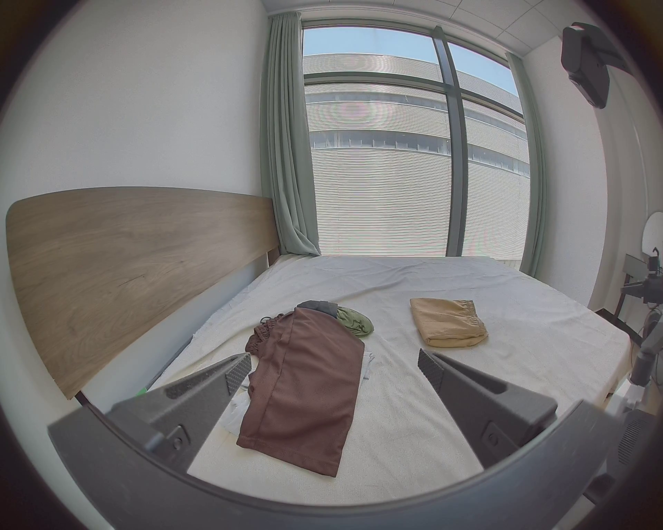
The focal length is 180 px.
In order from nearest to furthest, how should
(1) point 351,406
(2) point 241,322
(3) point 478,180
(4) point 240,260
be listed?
1. (1) point 351,406
2. (2) point 241,322
3. (4) point 240,260
4. (3) point 478,180

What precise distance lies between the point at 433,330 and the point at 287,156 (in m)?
1.38

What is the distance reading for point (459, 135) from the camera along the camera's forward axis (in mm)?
1154

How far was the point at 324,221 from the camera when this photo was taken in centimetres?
147.1

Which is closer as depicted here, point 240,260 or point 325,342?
point 325,342

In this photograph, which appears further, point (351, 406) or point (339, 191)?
point (339, 191)

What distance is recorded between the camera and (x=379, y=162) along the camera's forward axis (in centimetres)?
135.3

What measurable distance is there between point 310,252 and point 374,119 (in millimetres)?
1278

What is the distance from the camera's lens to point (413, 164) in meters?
1.35

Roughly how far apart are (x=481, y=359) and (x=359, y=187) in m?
1.39

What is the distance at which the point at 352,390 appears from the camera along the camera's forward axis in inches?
13.00

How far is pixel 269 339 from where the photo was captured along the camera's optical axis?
1.410 ft

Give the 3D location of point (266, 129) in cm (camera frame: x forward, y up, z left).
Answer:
(113.7, 105.7, 50.8)

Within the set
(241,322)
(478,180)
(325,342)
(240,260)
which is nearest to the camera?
(325,342)

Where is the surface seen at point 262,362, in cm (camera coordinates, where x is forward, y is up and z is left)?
(36.2, -22.2, 15.7)

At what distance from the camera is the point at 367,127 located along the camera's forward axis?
127.5 cm

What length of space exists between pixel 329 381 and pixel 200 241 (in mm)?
653

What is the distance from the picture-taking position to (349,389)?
1.082 feet

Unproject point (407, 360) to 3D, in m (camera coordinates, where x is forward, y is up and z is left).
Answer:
(0.424, -0.256, -0.205)

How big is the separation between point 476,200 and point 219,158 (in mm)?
1988

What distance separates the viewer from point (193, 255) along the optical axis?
0.55m

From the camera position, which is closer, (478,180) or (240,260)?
(240,260)

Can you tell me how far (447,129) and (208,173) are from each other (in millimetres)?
1932
